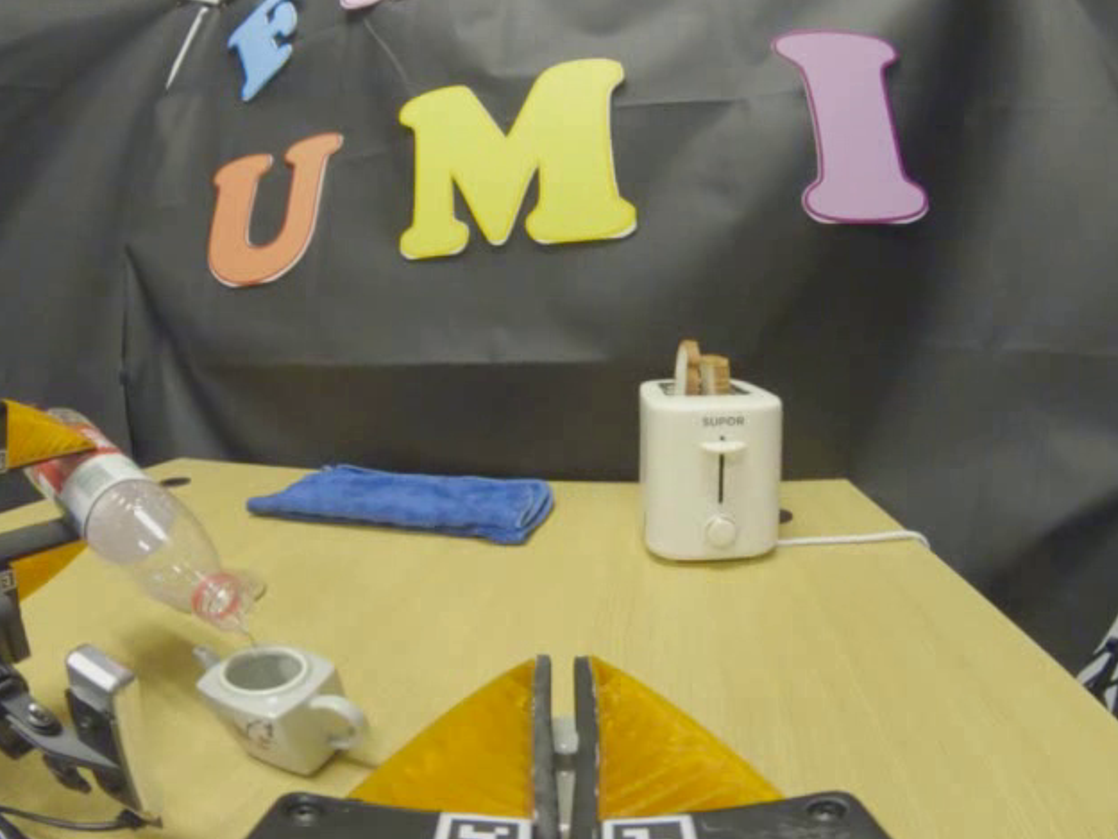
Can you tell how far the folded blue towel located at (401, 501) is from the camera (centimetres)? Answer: 68.5 centimetres
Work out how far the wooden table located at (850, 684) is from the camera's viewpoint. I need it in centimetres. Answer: 31.3 centimetres
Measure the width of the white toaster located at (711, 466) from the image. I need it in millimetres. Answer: 132 millimetres
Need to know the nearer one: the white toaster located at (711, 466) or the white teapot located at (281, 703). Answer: the white teapot
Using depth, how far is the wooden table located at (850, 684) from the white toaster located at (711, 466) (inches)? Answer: 10.0 inches
